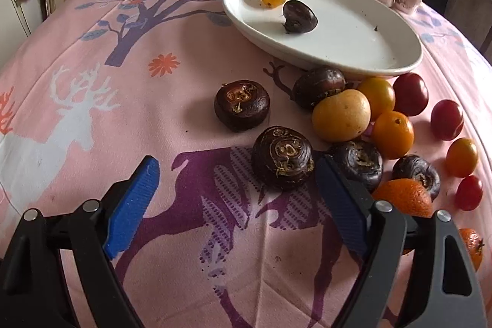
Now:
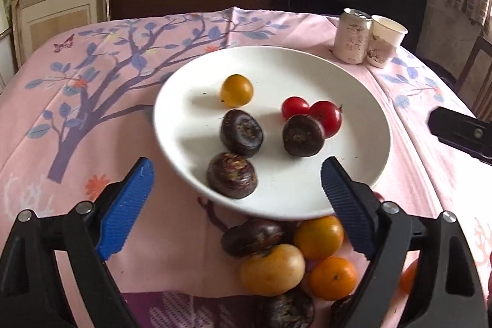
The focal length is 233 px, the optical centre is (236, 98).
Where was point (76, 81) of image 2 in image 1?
[131, 0]
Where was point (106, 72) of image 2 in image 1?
out of view
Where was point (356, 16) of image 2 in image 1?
out of view
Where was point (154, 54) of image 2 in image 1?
out of view
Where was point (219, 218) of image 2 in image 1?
[285, 84]
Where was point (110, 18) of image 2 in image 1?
out of view
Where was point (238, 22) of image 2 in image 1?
out of view
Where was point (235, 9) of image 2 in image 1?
out of view
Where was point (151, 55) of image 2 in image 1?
out of view
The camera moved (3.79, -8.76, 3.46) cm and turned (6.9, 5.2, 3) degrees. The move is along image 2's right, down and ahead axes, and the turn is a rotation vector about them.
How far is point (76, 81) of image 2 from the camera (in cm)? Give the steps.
In image 1: (131, 0)
Lens distortion: too large to triangulate
Estimated depth ≈ 31.0 cm
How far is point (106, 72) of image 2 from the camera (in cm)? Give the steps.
In image 1: out of view, so can't triangulate
Estimated depth ≈ 32.8 cm
